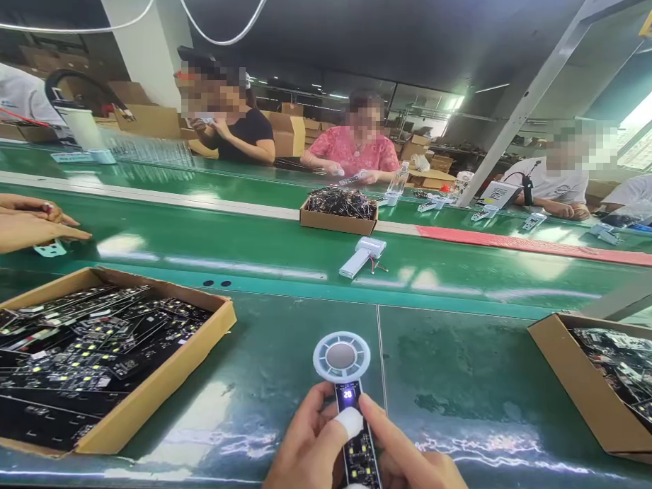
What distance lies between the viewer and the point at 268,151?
3.993ft

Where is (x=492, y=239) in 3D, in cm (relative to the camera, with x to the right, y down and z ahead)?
(55.9, -2.3, 68.5)

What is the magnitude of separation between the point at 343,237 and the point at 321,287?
10.08 inches

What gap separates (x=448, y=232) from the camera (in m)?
0.701

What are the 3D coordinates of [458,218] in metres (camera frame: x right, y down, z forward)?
(0.707, -0.187, 1.101)

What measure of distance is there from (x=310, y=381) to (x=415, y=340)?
0.546 ft

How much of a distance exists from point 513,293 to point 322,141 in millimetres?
1135

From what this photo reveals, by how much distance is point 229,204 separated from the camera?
696 mm

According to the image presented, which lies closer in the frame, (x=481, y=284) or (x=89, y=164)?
(x=481, y=284)

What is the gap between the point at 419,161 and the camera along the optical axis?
304.7cm

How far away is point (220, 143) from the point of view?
1.410 meters

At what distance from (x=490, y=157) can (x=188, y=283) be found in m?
1.084

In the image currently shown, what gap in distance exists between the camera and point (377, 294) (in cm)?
41.5

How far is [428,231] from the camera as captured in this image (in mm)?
683

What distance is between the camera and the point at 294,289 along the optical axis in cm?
42.1

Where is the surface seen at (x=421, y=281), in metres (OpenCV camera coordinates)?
(0.208, 0.108, 0.464)

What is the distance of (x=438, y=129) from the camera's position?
6.637m

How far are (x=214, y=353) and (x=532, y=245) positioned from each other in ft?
3.083

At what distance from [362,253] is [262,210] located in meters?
0.348
